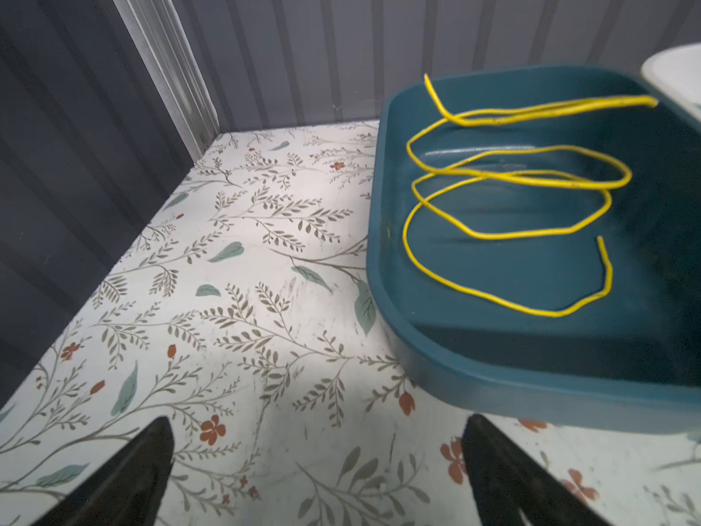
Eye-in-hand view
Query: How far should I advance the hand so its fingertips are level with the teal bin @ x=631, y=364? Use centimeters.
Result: Around 4.6 cm.
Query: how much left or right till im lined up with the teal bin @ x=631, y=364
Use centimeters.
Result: Right: 15.6 cm.
